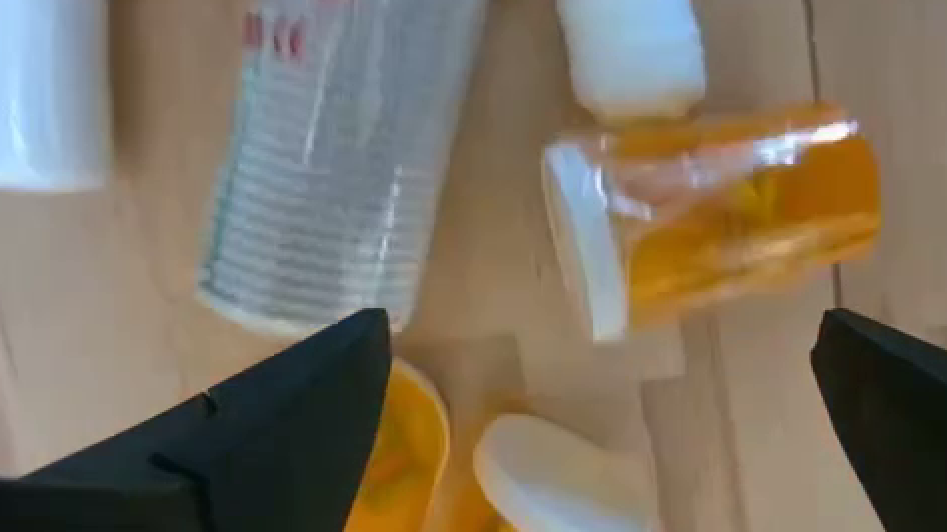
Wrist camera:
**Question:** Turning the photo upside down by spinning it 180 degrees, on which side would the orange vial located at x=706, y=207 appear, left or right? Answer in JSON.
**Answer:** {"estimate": "left"}

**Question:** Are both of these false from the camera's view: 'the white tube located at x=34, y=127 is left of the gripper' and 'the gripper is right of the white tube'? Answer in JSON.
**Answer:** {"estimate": "no"}

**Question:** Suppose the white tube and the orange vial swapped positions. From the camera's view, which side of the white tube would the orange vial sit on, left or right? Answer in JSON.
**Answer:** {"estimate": "left"}

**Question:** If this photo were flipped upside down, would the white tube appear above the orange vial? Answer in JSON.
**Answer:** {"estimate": "no"}

